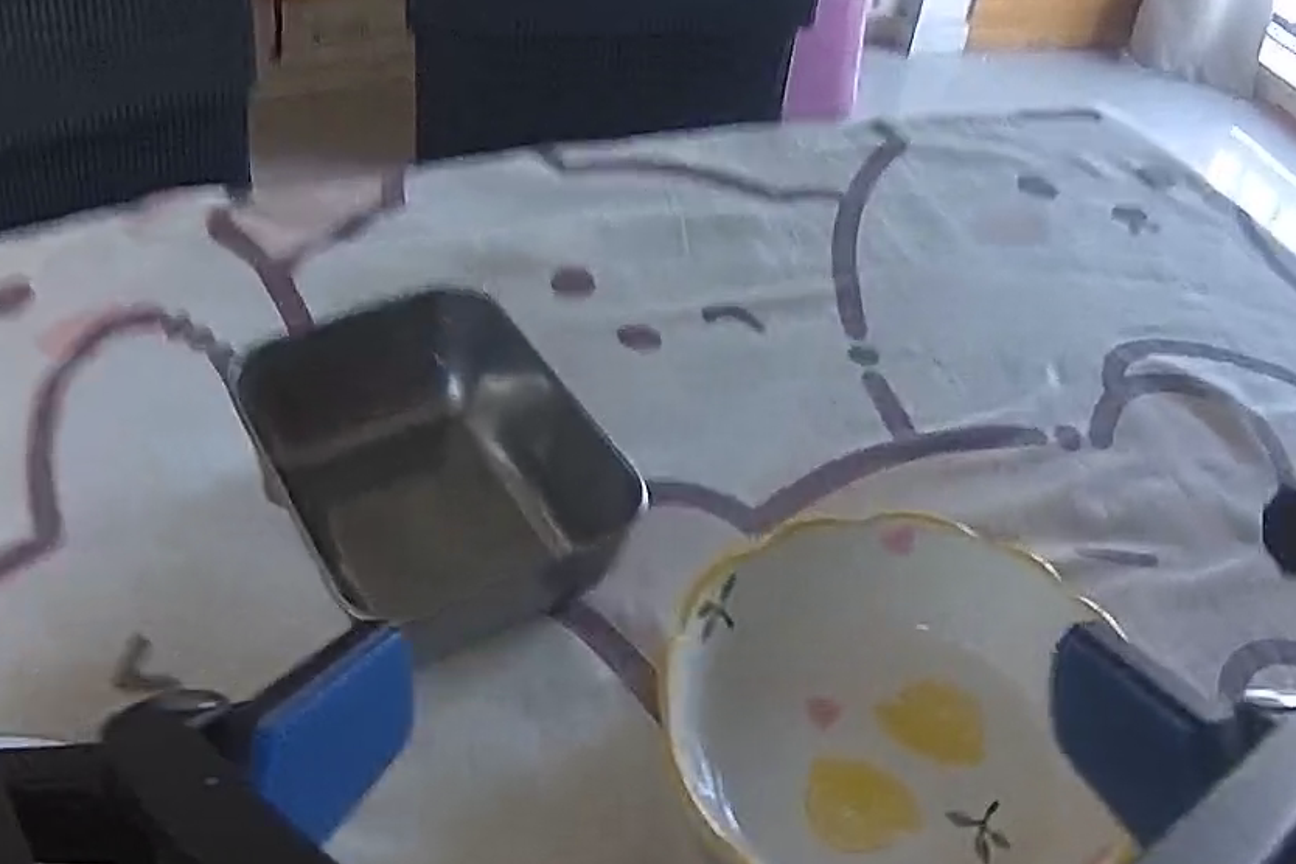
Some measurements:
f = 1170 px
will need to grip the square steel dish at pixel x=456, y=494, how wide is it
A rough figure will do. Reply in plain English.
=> The true width of the square steel dish at pixel x=456, y=494 is 11cm.
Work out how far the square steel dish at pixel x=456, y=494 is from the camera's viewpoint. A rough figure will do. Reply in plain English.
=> The range from the camera to the square steel dish at pixel x=456, y=494 is 41cm.
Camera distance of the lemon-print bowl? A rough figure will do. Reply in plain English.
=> From the viewpoint of this photo, the lemon-print bowl is 35cm away.
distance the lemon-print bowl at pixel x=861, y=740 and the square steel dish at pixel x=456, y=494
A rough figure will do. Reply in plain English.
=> Between the lemon-print bowl at pixel x=861, y=740 and the square steel dish at pixel x=456, y=494, the distance is 17cm.
